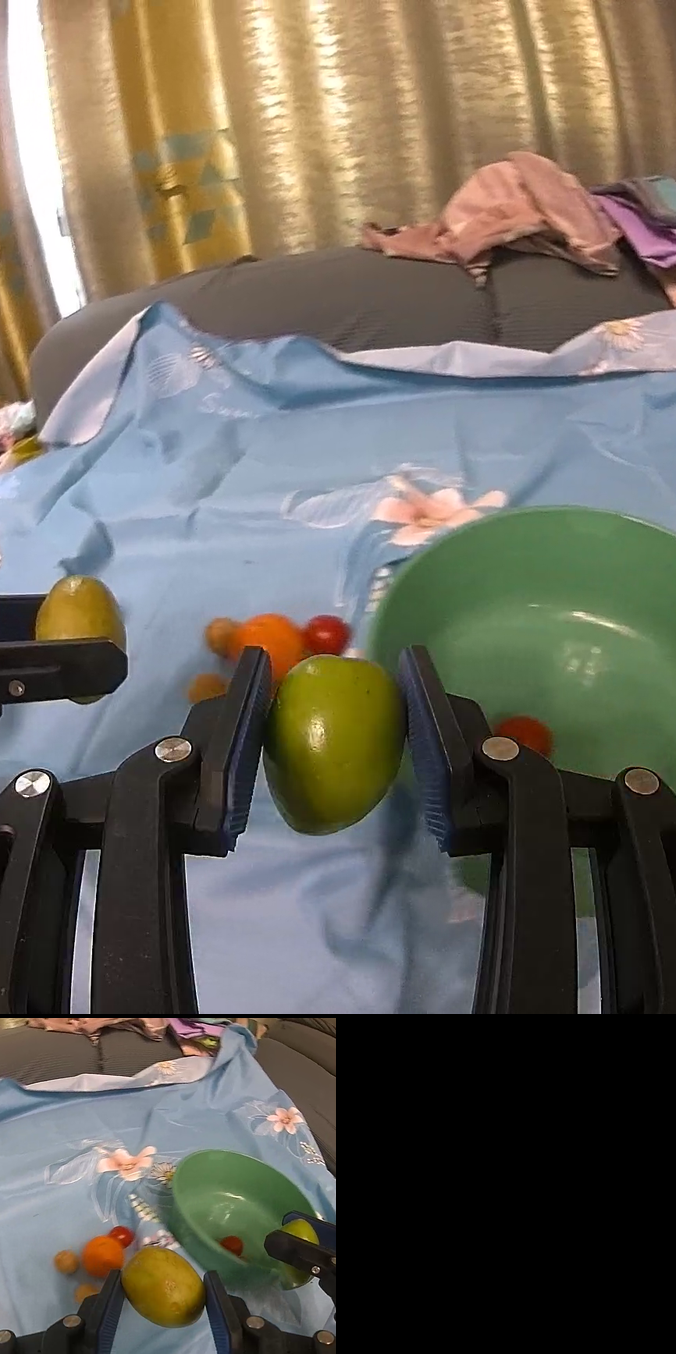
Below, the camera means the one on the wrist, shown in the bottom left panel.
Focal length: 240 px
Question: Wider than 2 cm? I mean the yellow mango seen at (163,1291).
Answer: yes

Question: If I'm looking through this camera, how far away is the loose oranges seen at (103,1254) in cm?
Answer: Somewhere near 23.4 cm.

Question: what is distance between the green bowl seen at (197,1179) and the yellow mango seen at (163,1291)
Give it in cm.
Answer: Straight line: 25.6 cm.

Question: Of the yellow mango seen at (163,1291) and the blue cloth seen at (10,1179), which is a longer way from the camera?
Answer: The blue cloth sits farther back.

